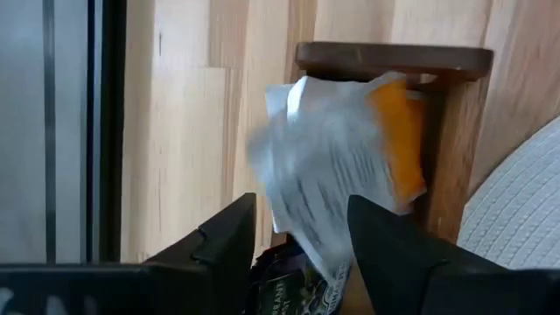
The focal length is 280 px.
How far is the fingertip position from the white-and-orange tea sachet at x=337, y=166? Reply in plain English.
It measures 2.0 cm.
